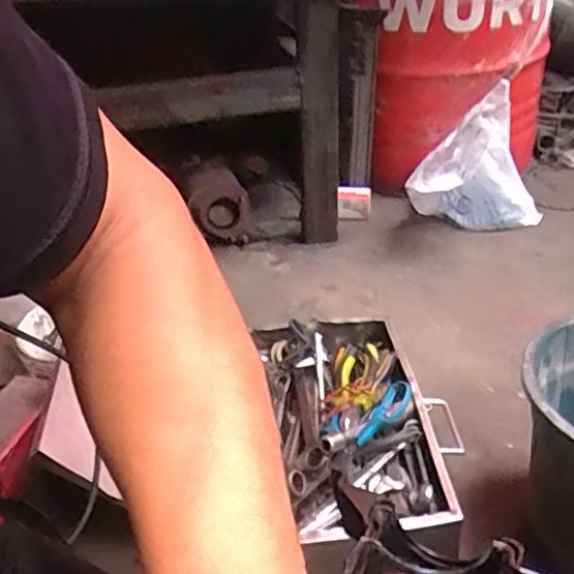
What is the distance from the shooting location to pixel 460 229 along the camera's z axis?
4.768 feet

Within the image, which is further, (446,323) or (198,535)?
(446,323)

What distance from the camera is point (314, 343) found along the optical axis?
0.966 metres

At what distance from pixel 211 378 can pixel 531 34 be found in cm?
137.7

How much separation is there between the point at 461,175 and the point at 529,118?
503 millimetres

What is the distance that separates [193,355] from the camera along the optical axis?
28.1cm

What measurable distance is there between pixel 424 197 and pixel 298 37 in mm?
415

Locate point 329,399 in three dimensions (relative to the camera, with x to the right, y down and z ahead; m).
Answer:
(0.056, 0.149, 0.865)

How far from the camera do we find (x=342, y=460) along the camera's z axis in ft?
2.514

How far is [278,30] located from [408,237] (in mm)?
525

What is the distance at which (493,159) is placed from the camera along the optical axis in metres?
1.378

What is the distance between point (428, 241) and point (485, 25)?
0.465 metres

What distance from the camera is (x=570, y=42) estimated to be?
1.978 meters

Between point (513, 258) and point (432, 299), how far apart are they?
0.276 meters

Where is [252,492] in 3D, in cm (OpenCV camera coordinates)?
(-1.4, 8.3, 26.4)

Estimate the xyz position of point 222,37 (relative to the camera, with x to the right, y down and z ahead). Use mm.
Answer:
(-147, -575, 1543)

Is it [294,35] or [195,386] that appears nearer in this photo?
[195,386]

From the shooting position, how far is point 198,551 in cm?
24.7

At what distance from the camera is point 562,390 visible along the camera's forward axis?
0.819m

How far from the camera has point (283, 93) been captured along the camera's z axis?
1.259 m

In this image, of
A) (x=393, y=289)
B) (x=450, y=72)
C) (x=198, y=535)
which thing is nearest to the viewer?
(x=198, y=535)

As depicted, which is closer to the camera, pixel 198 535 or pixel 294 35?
pixel 198 535

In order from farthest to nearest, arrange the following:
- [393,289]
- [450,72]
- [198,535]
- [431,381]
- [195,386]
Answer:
[450,72] → [393,289] → [431,381] → [195,386] → [198,535]
